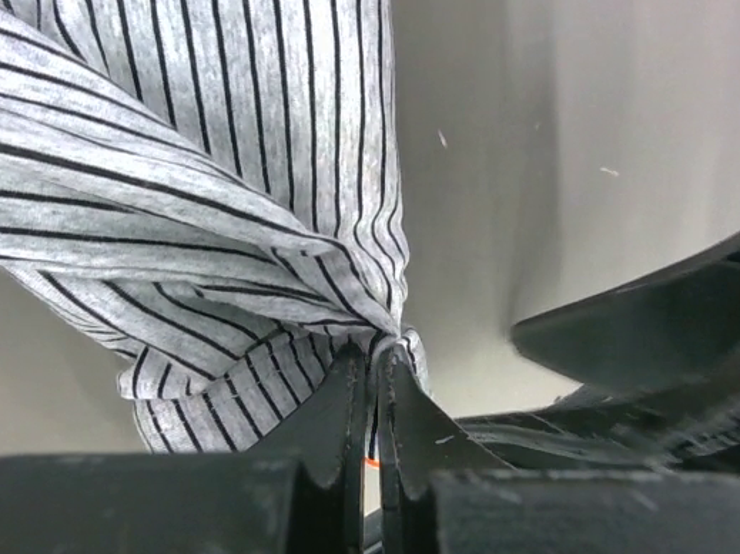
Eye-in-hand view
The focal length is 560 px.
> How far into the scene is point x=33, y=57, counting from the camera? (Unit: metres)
0.10 metres
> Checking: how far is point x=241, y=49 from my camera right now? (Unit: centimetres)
12 centimetres
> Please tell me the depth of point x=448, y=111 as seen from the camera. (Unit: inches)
6 inches
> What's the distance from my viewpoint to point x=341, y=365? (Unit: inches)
5 inches
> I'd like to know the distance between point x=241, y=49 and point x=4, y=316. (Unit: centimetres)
8 centimetres
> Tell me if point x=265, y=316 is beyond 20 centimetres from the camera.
no
